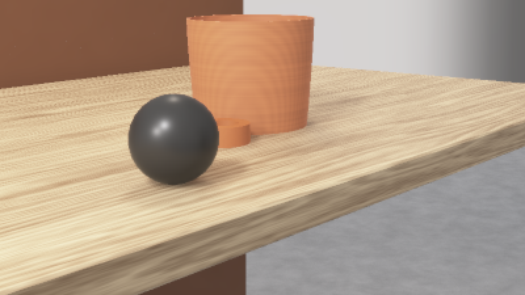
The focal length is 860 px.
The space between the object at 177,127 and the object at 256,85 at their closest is 6.3 in.
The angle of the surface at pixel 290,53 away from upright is 3 degrees.
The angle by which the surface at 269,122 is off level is 85 degrees.
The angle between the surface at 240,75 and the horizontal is 86 degrees.
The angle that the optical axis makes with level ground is 12 degrees.
